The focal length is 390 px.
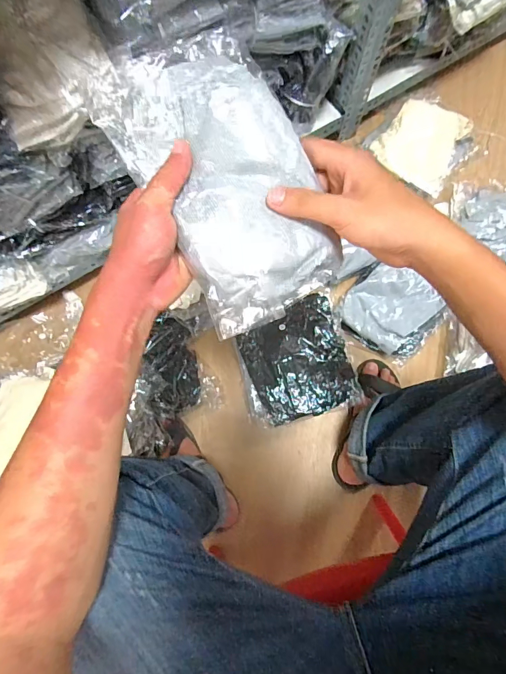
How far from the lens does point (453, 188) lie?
90.3 cm

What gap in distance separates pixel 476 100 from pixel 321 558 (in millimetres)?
1140

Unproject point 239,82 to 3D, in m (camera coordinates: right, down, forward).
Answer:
(-0.011, -0.202, 0.308)

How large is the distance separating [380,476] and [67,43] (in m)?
0.783

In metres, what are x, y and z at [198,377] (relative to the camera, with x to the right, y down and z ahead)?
(-0.113, 0.083, 0.800)

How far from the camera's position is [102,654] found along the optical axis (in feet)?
1.002

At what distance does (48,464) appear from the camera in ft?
0.894

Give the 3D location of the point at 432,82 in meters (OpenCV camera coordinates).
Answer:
(0.469, -0.666, 1.019)

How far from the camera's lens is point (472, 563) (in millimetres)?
347

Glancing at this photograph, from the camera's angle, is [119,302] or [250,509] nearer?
[119,302]

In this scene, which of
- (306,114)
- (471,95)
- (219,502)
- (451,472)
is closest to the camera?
(451,472)

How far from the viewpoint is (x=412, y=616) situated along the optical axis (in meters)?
0.352

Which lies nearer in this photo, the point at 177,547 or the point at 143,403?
the point at 177,547

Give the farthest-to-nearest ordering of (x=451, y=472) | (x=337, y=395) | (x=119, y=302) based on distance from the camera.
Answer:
(x=337, y=395) > (x=451, y=472) > (x=119, y=302)

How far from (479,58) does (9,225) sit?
1237mm

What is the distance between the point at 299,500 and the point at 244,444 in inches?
6.16

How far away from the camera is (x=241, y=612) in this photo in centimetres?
34.9

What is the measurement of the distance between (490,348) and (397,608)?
252 mm

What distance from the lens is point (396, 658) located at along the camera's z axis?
0.341m

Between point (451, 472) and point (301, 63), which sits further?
point (301, 63)

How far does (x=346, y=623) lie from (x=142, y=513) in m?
0.214

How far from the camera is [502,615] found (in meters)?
0.327

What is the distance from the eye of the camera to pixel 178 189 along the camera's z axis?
30.9 centimetres
